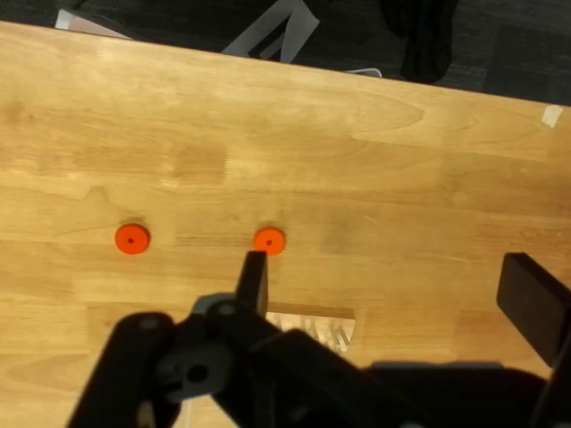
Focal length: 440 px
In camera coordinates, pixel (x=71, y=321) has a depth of 54.0 centimeters.
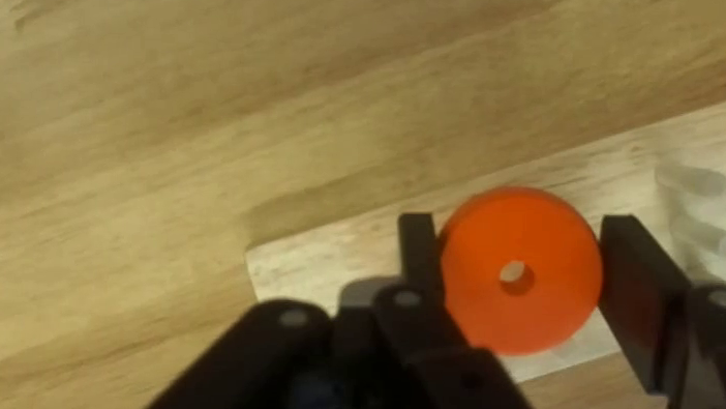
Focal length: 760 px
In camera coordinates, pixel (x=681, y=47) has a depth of 19.6 centimeters.
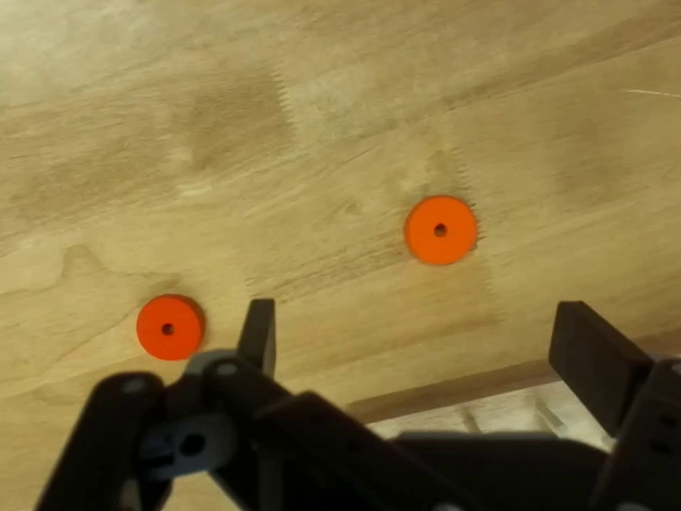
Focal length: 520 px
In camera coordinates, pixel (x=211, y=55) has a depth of 27.4 centimeters.
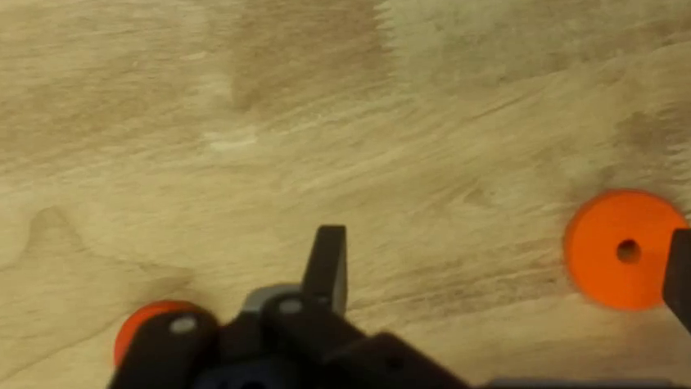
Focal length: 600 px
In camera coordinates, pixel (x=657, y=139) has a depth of 18.1 centimeters.
